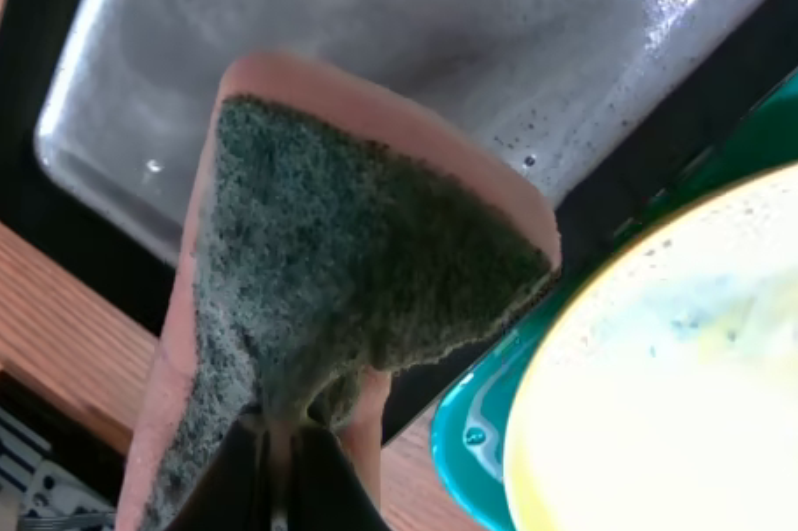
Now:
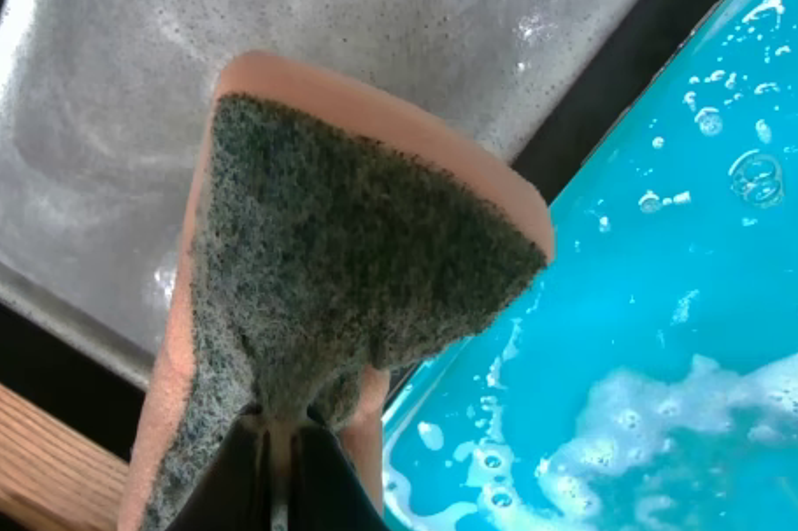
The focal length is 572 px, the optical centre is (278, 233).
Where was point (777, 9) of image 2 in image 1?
out of view
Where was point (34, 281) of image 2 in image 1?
[128, 193]
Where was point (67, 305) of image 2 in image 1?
[159, 220]
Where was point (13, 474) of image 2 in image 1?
[90, 386]
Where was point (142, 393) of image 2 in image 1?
hidden
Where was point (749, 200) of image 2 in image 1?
out of view
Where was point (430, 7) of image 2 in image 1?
out of view
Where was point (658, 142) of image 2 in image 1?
out of view
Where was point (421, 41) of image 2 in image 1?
out of view
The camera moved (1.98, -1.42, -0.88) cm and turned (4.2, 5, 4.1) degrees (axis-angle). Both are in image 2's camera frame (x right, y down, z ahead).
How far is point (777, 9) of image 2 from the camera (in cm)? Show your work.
Match in image 1: out of view, so can't triangulate
Estimated depth ≈ 15.6 cm
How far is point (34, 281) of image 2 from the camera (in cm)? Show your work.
Match in image 1: (128, 193)
Lens distortion: small
With the camera's turn undone = (128, 193) rotated by (-4.2, -5, -4.1) degrees = (73, 247)
Shift in x = 73 − 34 = 39 px
Pixels from centre = 73 − 278 = -205 px
Depth = (focal length × move right − pixels from centre × move ahead) / shift = (572 × 1.98 − (-205) × (-0.88)) / 39 = (1132.56 − 180.4) / 39 = 952.16 / 39 = 24.4 cm
